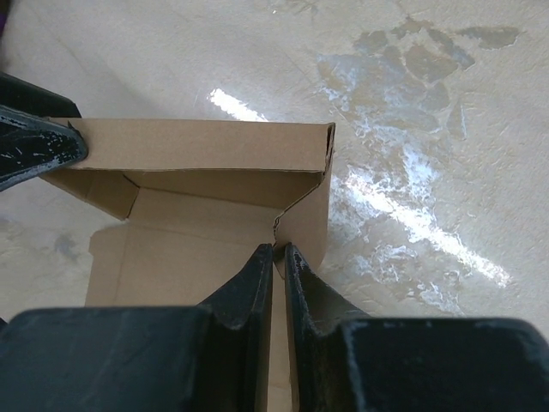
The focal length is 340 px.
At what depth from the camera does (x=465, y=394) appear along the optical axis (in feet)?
0.095

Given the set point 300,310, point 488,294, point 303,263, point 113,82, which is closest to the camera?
point 300,310

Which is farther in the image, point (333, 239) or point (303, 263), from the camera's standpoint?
point (333, 239)

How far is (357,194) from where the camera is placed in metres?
0.204

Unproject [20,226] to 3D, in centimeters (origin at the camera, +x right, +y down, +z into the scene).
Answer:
(-18.8, 1.1, 23.9)

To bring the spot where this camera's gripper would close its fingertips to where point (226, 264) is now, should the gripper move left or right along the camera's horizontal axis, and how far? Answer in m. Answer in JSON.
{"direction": "left", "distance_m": 0.033}

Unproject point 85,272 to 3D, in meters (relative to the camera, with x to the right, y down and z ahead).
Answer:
(-0.135, 0.042, 0.230)

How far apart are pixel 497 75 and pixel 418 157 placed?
0.065 m

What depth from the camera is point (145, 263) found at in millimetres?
219

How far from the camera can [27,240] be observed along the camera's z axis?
0.780ft

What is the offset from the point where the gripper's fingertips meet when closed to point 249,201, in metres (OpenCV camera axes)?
(-0.018, -0.024, 0.057)

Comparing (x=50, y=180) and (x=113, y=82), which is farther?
(x=113, y=82)

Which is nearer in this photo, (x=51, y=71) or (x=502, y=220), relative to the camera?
(x=502, y=220)

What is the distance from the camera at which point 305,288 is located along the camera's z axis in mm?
93

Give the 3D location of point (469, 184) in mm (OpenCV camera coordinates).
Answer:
(109, -15, 194)

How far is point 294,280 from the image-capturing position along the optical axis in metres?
0.100

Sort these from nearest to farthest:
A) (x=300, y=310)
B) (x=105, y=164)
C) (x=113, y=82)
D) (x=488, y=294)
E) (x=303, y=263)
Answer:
(x=300, y=310)
(x=303, y=263)
(x=105, y=164)
(x=488, y=294)
(x=113, y=82)

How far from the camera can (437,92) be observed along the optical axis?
0.653 feet

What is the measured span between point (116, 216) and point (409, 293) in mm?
186

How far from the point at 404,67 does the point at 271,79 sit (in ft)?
0.268

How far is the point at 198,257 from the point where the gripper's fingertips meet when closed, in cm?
8.1

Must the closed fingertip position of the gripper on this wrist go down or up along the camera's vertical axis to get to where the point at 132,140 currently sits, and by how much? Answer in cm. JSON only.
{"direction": "up", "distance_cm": 4.8}

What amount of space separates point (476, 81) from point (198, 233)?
7.49 inches

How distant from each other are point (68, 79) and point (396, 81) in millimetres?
225

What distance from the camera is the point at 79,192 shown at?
0.573 ft

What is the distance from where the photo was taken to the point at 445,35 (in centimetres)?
19.9

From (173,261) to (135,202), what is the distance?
47 millimetres
